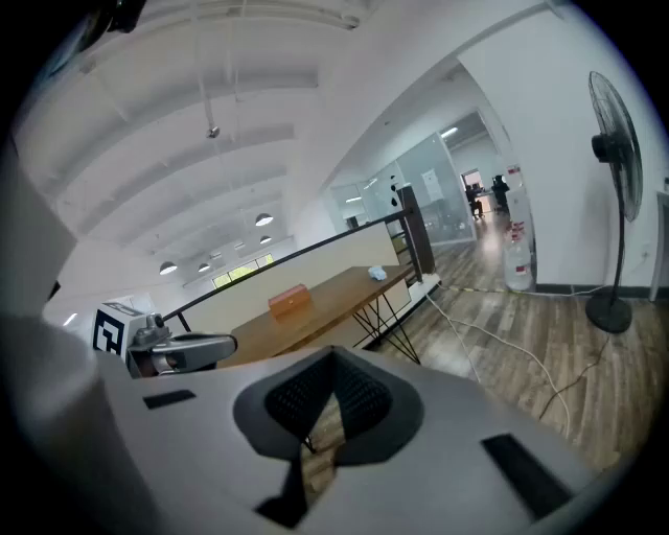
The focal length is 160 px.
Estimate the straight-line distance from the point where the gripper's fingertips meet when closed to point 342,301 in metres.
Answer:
0.582

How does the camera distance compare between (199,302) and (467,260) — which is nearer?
(199,302)

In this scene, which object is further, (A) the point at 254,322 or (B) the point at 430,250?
(B) the point at 430,250

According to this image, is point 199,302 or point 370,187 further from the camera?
point 370,187

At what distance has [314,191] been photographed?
11.254ft

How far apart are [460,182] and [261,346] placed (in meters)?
3.894

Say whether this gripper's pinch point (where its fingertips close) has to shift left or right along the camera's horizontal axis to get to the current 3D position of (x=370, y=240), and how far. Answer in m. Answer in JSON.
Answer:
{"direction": "right", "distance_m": 0.302}

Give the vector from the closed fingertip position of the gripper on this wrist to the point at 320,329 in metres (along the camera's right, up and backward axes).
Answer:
(-0.052, -0.158, -0.416)

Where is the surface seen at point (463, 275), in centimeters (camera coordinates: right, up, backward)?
(164.2, -8.4, -172.8)

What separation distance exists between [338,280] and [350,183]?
13.852ft

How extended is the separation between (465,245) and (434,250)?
2.225 feet

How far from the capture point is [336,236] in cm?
123.2

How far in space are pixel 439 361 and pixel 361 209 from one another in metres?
4.310

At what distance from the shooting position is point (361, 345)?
4.293 feet

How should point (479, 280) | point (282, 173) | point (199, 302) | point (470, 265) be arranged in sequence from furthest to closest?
point (282, 173) → point (470, 265) → point (479, 280) → point (199, 302)

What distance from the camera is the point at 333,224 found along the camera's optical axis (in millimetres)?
3937

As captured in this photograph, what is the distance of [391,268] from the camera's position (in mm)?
851

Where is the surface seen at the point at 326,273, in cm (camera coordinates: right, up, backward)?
(-8.1, -3.3, -118.6)

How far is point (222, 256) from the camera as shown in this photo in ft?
18.470

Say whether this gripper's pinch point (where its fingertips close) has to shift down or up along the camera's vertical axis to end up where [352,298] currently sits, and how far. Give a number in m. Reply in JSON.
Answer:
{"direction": "down", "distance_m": 0.074}

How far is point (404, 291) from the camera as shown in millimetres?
1559

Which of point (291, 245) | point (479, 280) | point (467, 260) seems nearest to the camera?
point (479, 280)

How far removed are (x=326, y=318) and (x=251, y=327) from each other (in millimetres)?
521

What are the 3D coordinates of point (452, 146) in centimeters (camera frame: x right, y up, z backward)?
(321.4, 342.7, -315.7)

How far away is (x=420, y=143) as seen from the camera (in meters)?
2.654

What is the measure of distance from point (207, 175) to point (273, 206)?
2888mm

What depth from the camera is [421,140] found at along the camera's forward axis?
2.577 m
